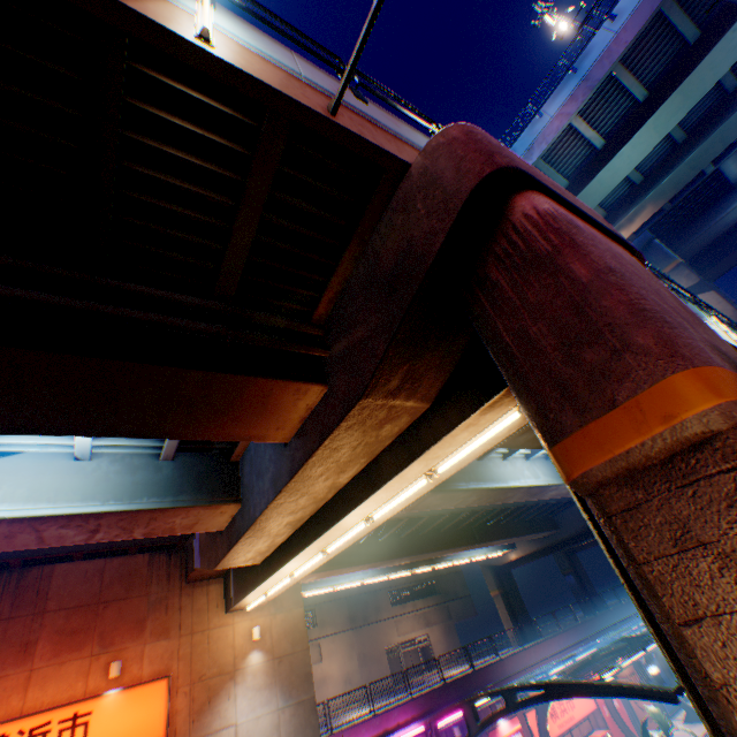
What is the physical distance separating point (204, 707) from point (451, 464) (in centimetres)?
1330

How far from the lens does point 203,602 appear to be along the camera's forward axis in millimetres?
14438

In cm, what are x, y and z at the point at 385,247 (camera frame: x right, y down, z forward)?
(26, -186, 564)

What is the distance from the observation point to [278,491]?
7.91 m

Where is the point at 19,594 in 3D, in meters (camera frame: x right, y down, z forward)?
(-11.49, 7.44, 12.12)

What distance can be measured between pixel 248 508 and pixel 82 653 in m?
8.86

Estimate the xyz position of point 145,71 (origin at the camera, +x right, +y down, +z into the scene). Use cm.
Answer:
(-247, -329, 409)

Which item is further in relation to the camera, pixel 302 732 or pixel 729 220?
pixel 729 220

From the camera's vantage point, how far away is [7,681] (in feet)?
35.9

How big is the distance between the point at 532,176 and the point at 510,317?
6.21 feet

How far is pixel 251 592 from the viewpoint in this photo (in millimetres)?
12625

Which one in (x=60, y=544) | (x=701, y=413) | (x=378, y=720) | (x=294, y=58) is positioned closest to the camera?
(x=701, y=413)

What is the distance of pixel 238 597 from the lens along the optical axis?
13508 mm

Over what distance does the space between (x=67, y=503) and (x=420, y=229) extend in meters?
9.29

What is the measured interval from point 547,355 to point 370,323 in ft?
8.86

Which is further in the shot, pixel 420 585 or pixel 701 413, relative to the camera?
pixel 420 585

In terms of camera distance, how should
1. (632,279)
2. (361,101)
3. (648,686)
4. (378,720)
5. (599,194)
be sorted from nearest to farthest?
1. (632,279)
2. (361,101)
3. (648,686)
4. (378,720)
5. (599,194)

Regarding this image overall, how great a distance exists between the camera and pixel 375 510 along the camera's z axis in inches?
332

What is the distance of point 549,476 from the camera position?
1830cm

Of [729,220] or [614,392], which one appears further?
[729,220]

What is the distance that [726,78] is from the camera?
2134cm

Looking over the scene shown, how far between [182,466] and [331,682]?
38.3 m

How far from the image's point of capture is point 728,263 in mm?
36250
